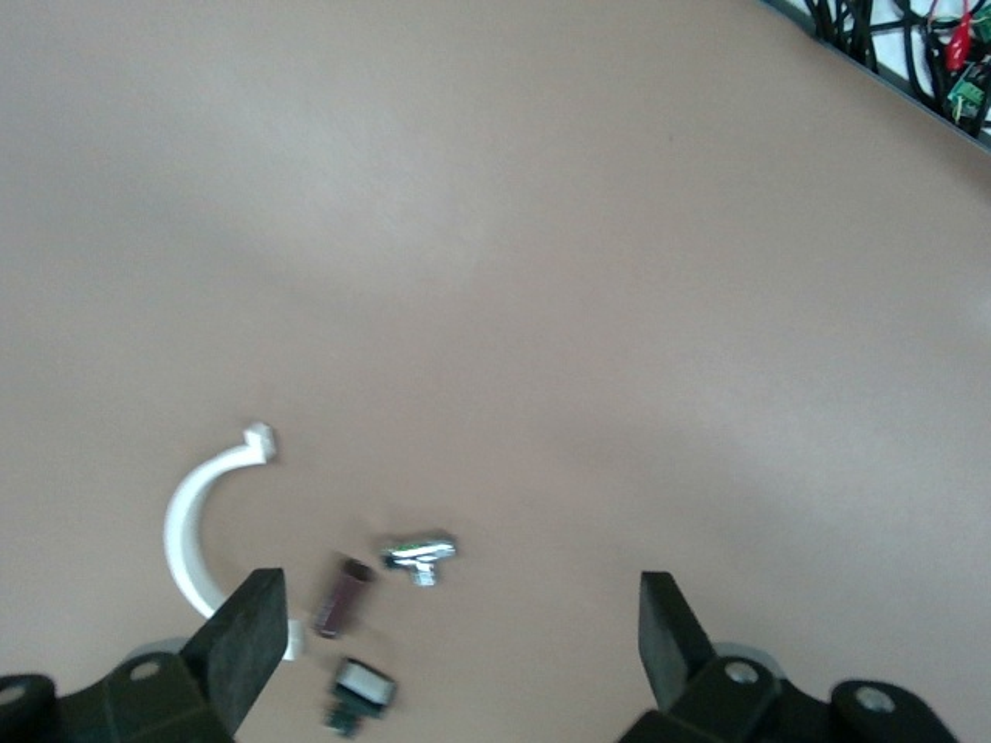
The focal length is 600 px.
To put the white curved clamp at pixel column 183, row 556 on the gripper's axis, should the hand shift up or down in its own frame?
down
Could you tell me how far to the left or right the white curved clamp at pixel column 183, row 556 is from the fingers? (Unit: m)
left: 0.253 m
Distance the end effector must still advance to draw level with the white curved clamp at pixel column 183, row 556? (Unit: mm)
roughly 321 mm
